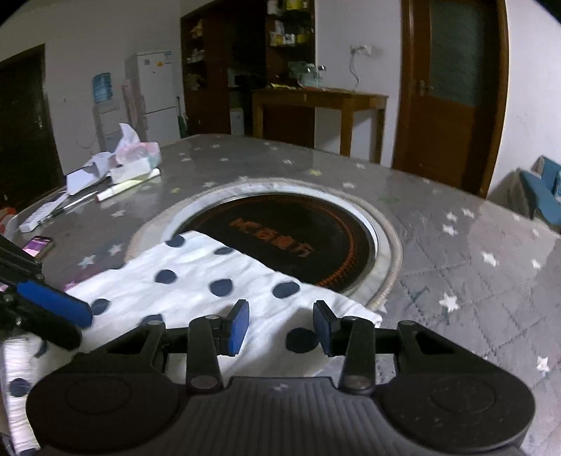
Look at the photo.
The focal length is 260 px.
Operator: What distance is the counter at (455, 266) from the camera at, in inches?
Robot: 9.6 in
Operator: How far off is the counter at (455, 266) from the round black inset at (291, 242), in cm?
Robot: 19.4 cm
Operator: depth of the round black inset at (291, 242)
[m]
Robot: 0.295 m
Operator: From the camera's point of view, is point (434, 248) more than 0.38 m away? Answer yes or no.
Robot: No
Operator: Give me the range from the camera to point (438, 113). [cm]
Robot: 171.3 cm
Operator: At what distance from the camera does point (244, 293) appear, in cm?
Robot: 18.2 cm
